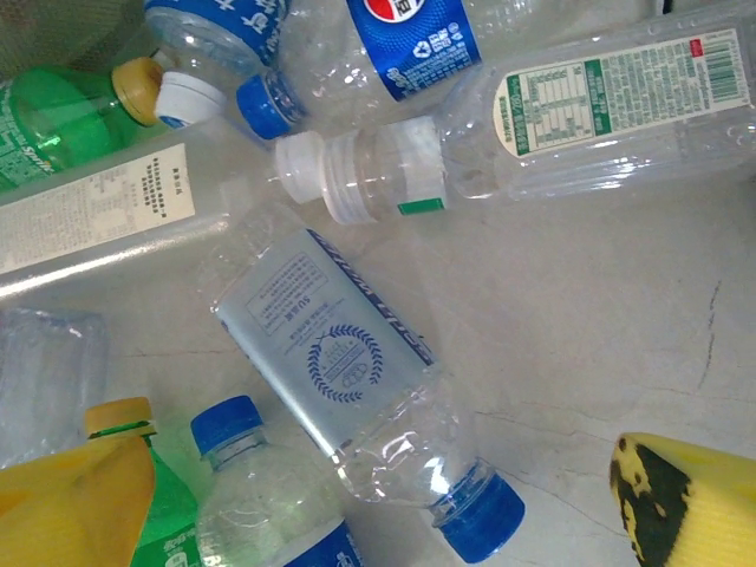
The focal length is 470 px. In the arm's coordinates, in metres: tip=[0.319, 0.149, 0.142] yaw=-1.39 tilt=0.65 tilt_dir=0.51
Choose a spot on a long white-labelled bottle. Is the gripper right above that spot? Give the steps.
Long white-labelled bottle: at (646, 103)
Going straight down, the gripper lands at: (434, 410)
Gap right in the picture ≈ 0.075 m
Gap up in the picture ≈ 0.100 m
Picture right, in the arm's axes = (cos(yaw), sin(yaw)) = (cos(-1.39), sin(-1.39)) = (0.180, -0.984)
Picture up, in the arm's axes = (-sin(yaw), cos(yaw)) = (0.984, 0.180)
Move = gap right × picture right + gap up × picture up = 0.075 × (0.180, -0.984) + 0.100 × (0.984, 0.180) = (0.112, -0.056) m
New position = tip + move = (0.319, 0.149) + (0.112, -0.056) = (0.431, 0.093) m
Length of the move = √(0.112² + (-0.056)²) = 0.125 m
Lined up (within 0.02 m)? 0.125 ≥ 0.02, so no
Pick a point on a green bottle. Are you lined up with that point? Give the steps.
Green bottle: at (167, 543)
Going straight down, the gripper lands at: (434, 410)
Gap right in the picture ≈ -0.121 m
Gap up in the picture ≈ -0.060 m
Picture right, in the arm's axes = (cos(yaw), sin(yaw)) = (cos(-1.39), sin(-1.39)) = (0.180, -0.984)
Picture up, in the arm's axes = (-sin(yaw), cos(yaw)) = (0.984, 0.180)
Move = gap right × picture right + gap up × picture up = -0.121 × (0.180, -0.984) + (-0.060) × (0.984, 0.180) = (-0.081, 0.108) m
New position = tip + move = (0.319, 0.149) + (-0.081, 0.108) = (0.238, 0.257) m
Length of the move = √((-0.081)² + 0.108²) = 0.135 m
Lined up (within 0.02 m)? 0.135 ≥ 0.02, so no
